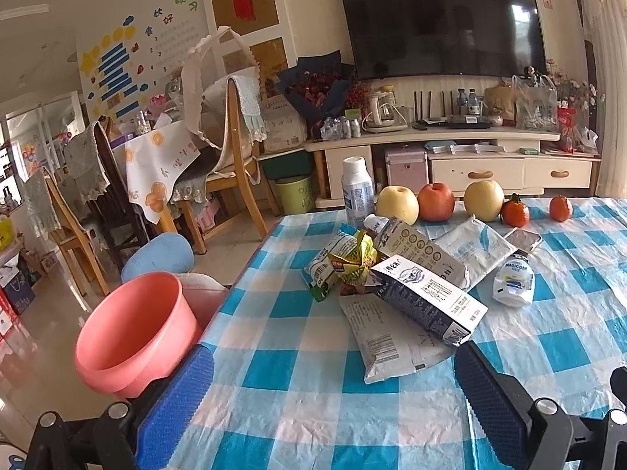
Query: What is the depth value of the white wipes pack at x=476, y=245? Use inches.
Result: About 15.4 in.
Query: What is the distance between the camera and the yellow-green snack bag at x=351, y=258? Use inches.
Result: About 14.4 in.
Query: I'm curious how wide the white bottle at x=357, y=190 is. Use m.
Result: About 0.055 m.
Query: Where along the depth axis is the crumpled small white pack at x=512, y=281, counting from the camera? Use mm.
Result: About 344 mm.
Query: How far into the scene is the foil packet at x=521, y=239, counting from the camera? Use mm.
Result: About 424 mm.
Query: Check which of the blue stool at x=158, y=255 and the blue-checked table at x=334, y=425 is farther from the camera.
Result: The blue stool.
